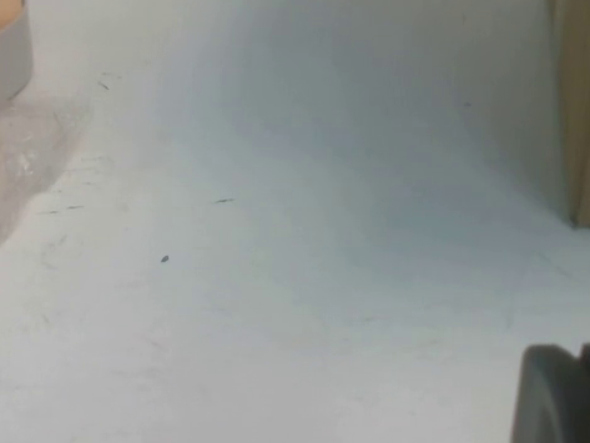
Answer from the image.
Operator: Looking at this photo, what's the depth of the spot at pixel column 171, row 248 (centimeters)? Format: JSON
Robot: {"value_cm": 34.7}
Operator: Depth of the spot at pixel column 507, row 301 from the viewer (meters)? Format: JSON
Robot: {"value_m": 0.295}
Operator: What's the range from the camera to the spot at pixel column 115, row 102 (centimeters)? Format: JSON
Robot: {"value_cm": 45.8}
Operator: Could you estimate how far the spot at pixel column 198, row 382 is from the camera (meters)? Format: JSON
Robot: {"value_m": 0.284}
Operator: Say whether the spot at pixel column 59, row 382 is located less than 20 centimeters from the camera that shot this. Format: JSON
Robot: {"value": false}
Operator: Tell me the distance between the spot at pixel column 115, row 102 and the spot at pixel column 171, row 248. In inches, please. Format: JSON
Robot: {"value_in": 5.9}
